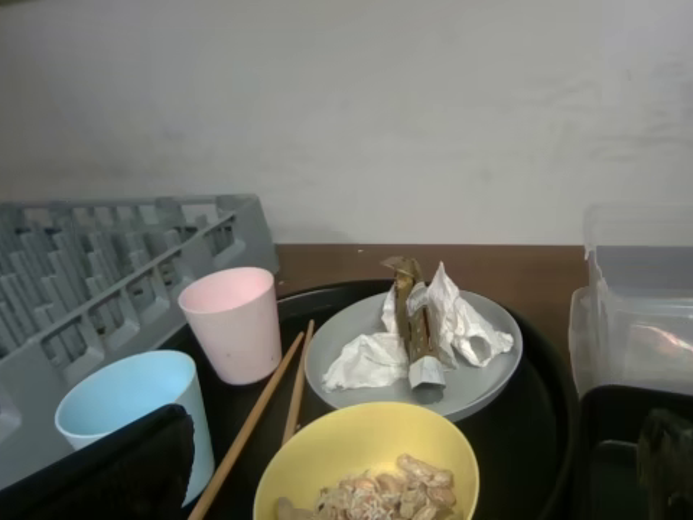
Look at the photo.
If the gripper pulled the light blue cup at pixel <149, 380> sideways toward itself, which way would the light blue cup at pixel <149, 380> slide, left or right, from the camera's view?
Right.
Which side of the photo is the plate at pixel <477, 383> not on, left or right?
Left.
